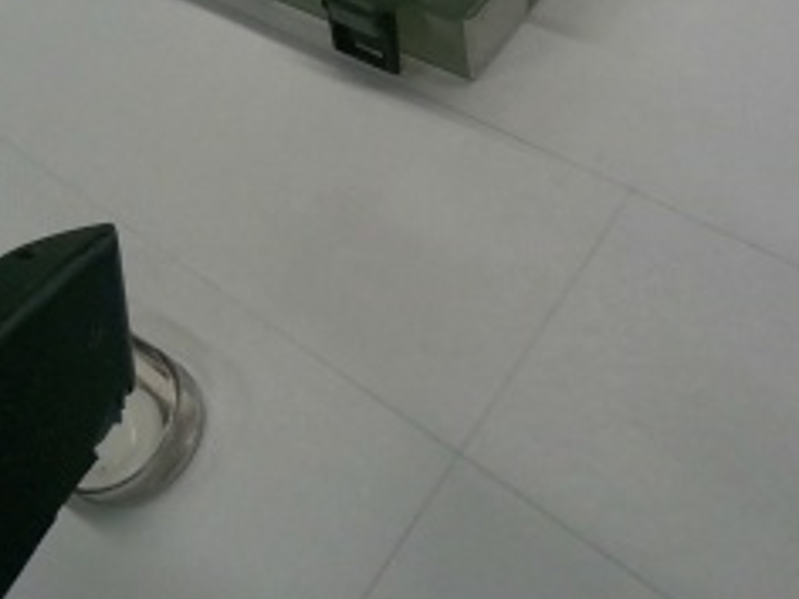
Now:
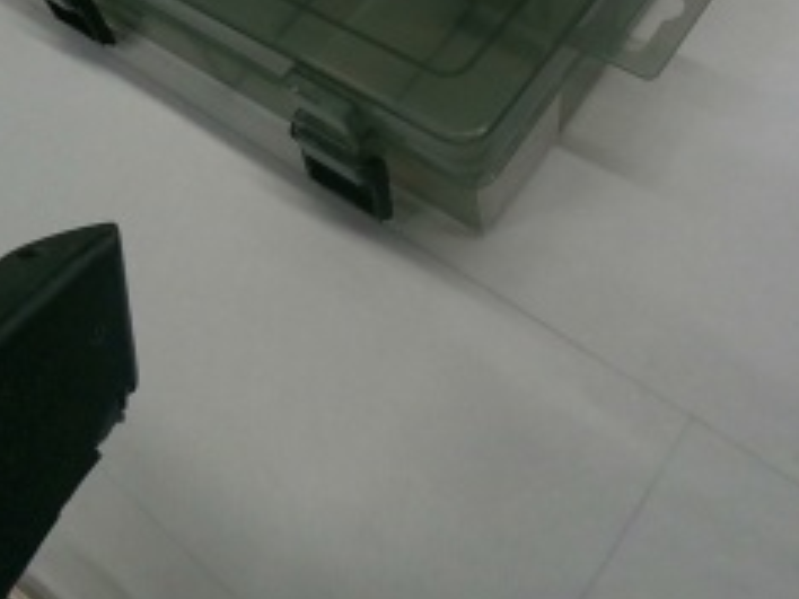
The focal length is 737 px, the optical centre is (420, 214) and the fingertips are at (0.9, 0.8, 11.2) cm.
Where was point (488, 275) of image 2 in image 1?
[476, 108]
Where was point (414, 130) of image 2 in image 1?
out of view
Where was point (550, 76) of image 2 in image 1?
out of view
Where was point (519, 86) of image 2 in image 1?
out of view
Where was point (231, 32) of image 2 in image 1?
out of view
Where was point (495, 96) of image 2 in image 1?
out of view
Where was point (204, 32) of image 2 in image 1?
out of view
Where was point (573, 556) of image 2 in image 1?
[544, 286]
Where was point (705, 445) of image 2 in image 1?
[641, 207]
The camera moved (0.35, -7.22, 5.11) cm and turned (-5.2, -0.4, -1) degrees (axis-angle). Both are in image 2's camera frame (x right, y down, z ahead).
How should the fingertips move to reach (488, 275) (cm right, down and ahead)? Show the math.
Same point in image 1: (476, 108)
Lens distortion: small
With the camera's turn undone = (476, 108) rotated by (5.2, 0.4, 1) degrees = (485, 40)
Parallax in y = 40 − 275 = -235 px
Pixels from centre = 40 − 214 = -174 px
Depth = (focal length × move down − pixels from centre × move ahead) / parallax = (737 × (-7.22) − (-174) × 5.11) / (-235) = (-5321.14 − (-889.14)) / (-235) = -4432 / (-235) = 18.9 cm
Right of the camera = (x − centre x) × depth / focal length = (488 − 420) × 18.9 / 737 = 1.7 cm
Down from the camera = (y − centre y) × depth / focal length = (275 − 214) × 18.9 / 737 = 1.6 cm
Offset = (right, down, depth) − fingertips = (1.7, 1.6, 18.9) − (0.9, 0.8, 11.2) = (0.8, 0.8, 7.7) cm
If I closed now, would that point be between the fingertips? no
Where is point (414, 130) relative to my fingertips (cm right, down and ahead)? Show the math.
Same point in image 1: out of view, so can't triangulate
Depth ≈ 15.7 cm
Right of the camera = (x − centre x) × depth / focal length = (414 − 420) × 15.7 / 737 = -0.1 cm
Down from the camera = (y − centre y) × depth / focal length = (130 − 214) × 15.7 / 737 = -1.8 cm
Offset = (right, down, depth) − fingertips = (-0.1, -1.8, 15.7) − (0.9, 0.8, 11.2) = (-1.0, -2.6, 4.5) cm
If I closed now, would that point be between the fingertips? no
